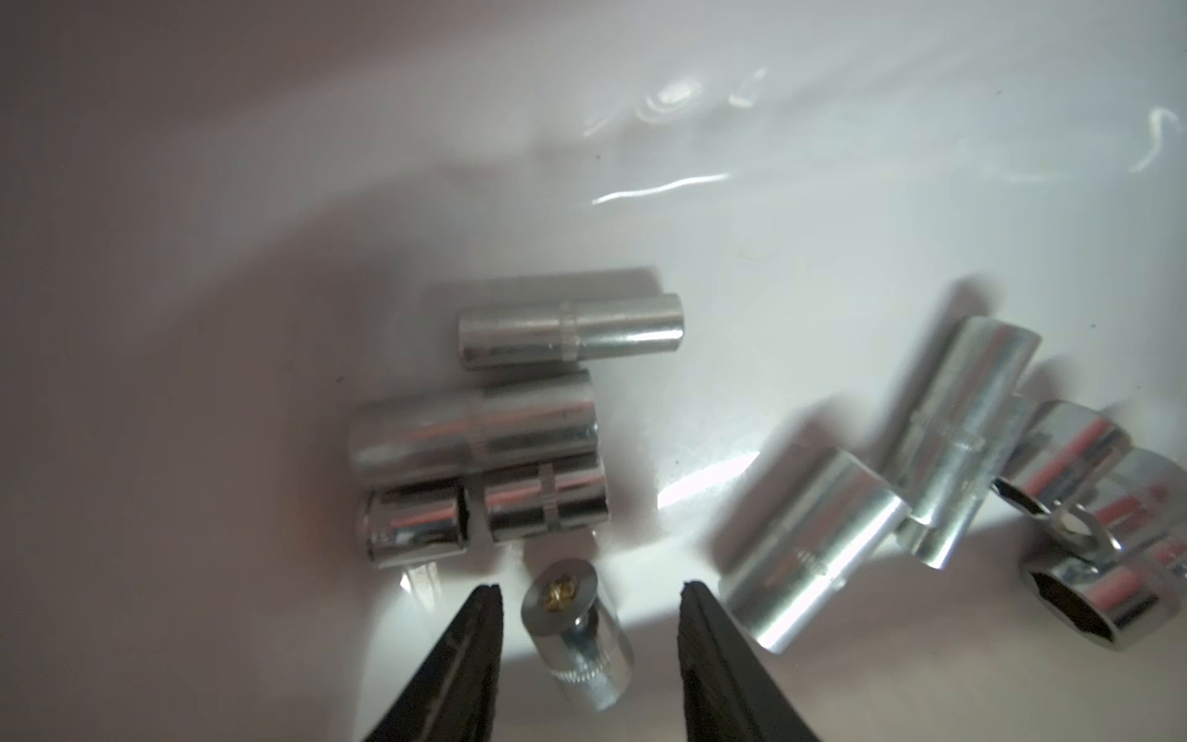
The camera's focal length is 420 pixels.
I'm about to grab the short socket at (x=570, y=622). How wide is it (cm)? -> 1.9 centimetres.
What's the range from the camera to the short socket at (x=570, y=622) (cm)? -> 9.3 centimetres.
